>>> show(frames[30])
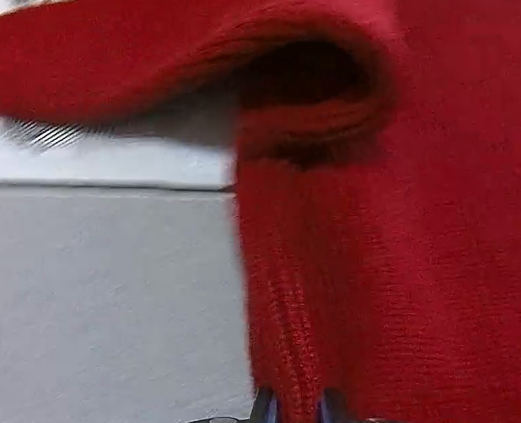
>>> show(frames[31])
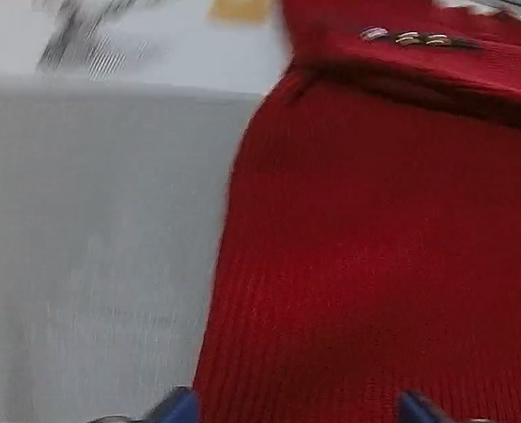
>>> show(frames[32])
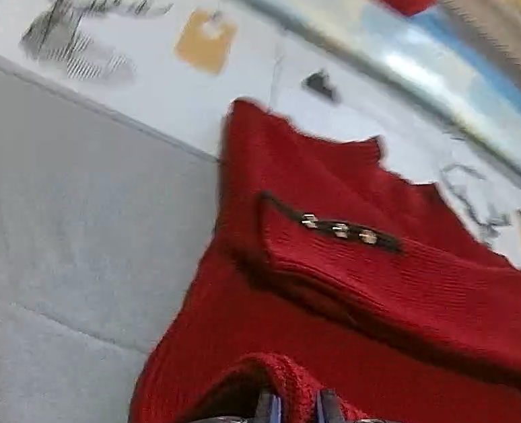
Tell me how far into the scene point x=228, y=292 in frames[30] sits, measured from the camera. 0.186 m.
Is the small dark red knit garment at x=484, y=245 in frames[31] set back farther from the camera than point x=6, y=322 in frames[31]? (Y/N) Y.
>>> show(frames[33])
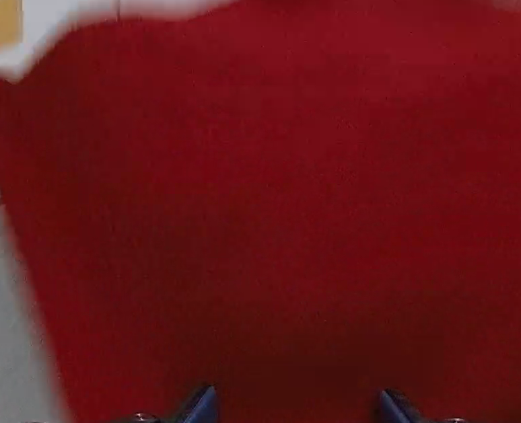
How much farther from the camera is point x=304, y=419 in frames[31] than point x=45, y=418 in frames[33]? 0.038 m.
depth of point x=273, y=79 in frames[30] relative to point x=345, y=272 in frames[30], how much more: 0.054 m.
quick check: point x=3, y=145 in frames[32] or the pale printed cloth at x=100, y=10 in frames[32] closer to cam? Point x=3, y=145 in frames[32].
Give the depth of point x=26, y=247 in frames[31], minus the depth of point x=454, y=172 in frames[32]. -0.460 m.
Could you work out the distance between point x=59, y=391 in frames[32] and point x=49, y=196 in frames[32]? 0.150 m.
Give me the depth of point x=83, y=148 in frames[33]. 0.215 m.
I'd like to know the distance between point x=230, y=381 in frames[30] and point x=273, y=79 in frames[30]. 0.132 m.
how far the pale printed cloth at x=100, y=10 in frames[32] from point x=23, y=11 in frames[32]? 0.093 m.
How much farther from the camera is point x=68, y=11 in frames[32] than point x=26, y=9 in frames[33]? 0.174 m.
